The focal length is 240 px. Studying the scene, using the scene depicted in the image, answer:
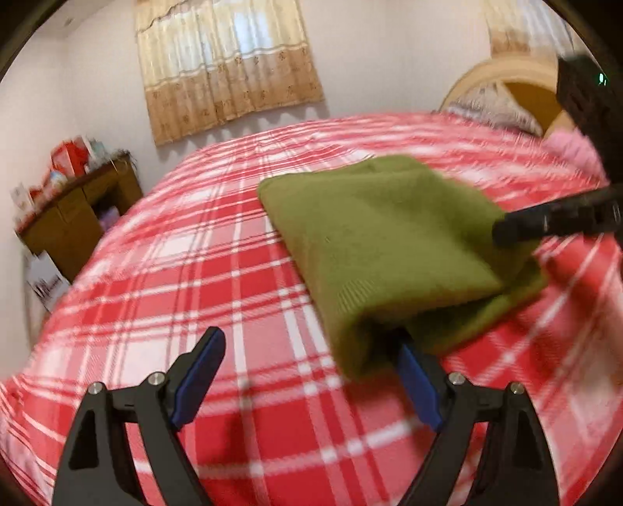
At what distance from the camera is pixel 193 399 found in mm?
71

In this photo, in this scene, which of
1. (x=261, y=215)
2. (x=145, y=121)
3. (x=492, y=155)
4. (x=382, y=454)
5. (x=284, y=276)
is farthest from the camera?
(x=145, y=121)

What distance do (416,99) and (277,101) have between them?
4.522 feet

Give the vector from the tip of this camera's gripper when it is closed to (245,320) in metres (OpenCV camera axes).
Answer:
(-0.044, 0.008, 0.044)

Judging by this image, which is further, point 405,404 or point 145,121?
point 145,121

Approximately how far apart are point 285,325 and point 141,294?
17.3 cm

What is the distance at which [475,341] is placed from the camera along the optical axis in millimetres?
123

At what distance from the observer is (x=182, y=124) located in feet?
5.28

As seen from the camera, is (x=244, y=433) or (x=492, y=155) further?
(x=492, y=155)

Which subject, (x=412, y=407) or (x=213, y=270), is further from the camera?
(x=213, y=270)

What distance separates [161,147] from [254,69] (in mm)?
1095

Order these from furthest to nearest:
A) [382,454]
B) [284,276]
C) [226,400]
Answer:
1. [284,276]
2. [226,400]
3. [382,454]

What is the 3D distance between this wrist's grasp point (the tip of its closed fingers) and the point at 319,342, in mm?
28

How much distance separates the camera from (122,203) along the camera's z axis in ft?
5.22

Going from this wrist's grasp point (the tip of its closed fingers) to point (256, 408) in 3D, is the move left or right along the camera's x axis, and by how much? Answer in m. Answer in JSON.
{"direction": "left", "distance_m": 0.028}

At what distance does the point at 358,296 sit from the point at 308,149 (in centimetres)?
57.9

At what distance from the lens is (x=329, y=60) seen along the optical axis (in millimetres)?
1535

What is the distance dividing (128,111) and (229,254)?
239.9 centimetres

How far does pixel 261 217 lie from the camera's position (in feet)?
0.99

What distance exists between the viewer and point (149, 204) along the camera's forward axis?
47.7 centimetres

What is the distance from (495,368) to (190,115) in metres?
2.28

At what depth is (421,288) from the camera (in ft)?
0.32

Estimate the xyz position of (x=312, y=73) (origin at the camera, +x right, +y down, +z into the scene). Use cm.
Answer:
(7.4, -164.8, 156.8)

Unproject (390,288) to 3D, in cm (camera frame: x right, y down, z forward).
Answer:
(3.7, 1.0, 9.6)

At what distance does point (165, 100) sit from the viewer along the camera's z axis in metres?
1.43

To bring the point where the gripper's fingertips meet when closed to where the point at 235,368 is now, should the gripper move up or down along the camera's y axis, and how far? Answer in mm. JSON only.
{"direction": "down", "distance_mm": 34}

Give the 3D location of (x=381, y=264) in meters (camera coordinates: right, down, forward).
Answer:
(0.036, 0.000, 0.109)
